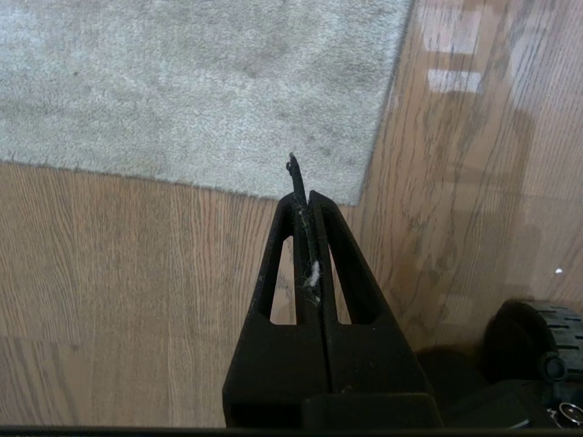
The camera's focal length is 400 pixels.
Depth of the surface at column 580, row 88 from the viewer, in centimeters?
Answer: about 44 cm
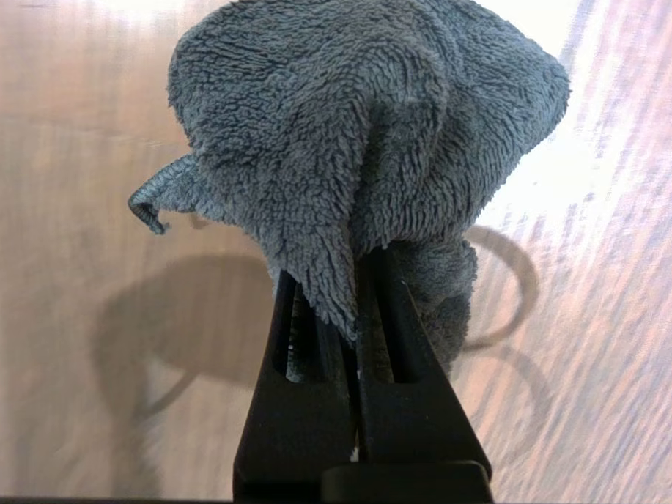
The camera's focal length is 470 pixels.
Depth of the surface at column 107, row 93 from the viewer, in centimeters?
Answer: about 22 cm
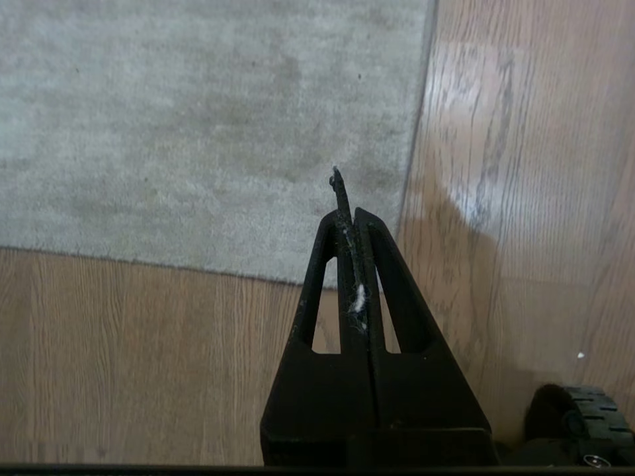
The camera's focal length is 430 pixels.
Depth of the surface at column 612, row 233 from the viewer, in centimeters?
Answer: about 58 cm
